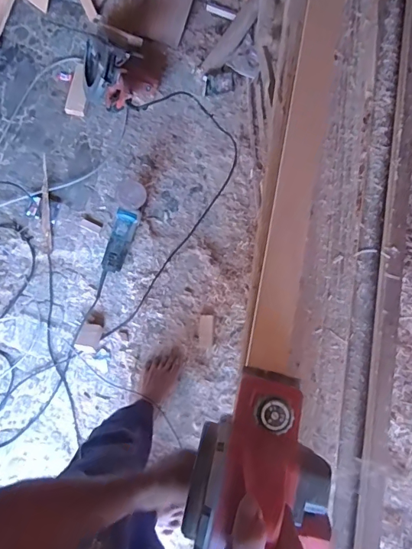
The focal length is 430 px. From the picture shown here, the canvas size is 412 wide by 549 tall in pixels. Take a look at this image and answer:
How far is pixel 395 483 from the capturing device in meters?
1.037

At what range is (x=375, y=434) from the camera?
706mm

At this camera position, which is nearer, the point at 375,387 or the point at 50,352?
the point at 375,387

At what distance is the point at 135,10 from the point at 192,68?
29.5 cm

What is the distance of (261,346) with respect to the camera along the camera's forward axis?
21.71 inches

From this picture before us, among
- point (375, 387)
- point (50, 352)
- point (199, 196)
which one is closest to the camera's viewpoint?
point (375, 387)

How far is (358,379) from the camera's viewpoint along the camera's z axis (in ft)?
2.449

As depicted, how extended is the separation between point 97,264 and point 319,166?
835 millimetres

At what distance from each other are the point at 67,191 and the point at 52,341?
47.1 cm

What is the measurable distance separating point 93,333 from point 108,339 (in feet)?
0.158

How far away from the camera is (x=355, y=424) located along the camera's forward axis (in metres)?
0.729

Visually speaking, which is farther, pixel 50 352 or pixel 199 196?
pixel 199 196

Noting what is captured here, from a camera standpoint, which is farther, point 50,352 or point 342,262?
point 50,352

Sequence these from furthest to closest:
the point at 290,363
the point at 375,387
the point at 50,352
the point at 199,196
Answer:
the point at 199,196
the point at 50,352
the point at 375,387
the point at 290,363

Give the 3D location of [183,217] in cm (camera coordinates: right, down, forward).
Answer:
(-7.4, -17.8, 134.9)

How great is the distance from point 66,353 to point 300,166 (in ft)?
2.925

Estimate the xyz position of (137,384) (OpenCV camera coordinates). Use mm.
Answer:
(-200, 319, 1230)

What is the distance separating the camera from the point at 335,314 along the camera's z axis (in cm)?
60.7

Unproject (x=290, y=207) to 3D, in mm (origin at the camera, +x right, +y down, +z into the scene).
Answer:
(123, -98, 632)

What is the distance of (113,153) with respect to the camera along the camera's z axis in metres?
1.384

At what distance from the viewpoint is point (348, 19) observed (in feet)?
2.349

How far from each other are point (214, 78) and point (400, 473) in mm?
1254

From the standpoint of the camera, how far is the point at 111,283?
4.163ft
